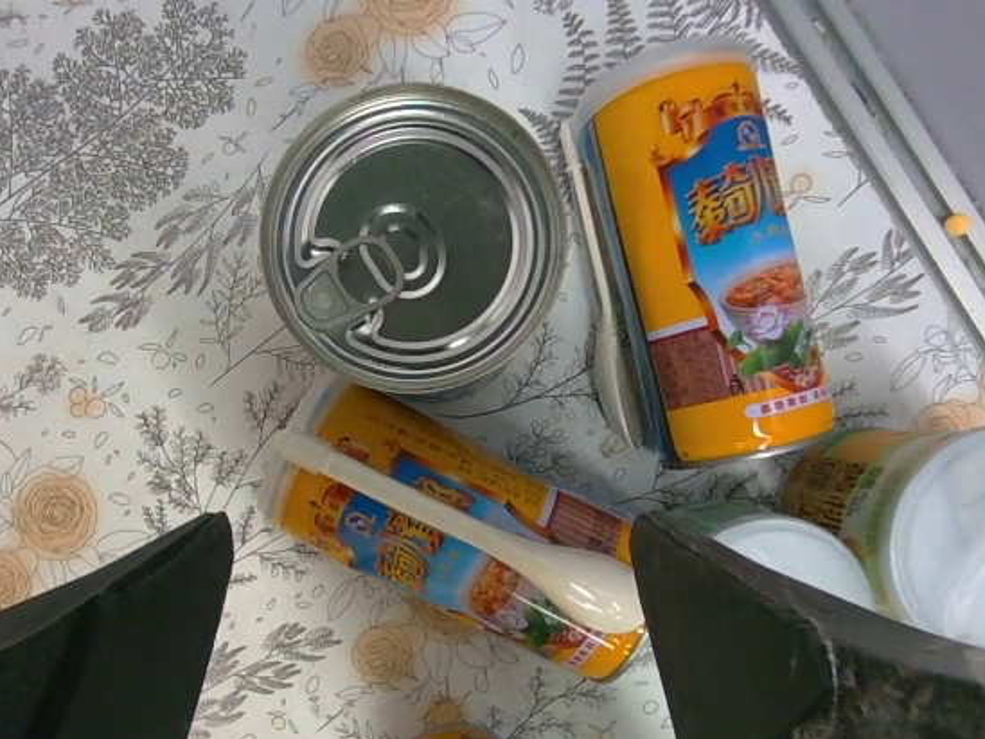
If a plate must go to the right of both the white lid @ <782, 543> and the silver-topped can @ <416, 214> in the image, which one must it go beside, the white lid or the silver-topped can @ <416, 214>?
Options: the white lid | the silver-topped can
the white lid
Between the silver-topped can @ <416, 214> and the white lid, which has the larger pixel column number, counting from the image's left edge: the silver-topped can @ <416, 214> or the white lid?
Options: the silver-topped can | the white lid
the white lid
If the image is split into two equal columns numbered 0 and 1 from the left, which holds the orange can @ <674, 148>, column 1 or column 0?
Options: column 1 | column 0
column 1
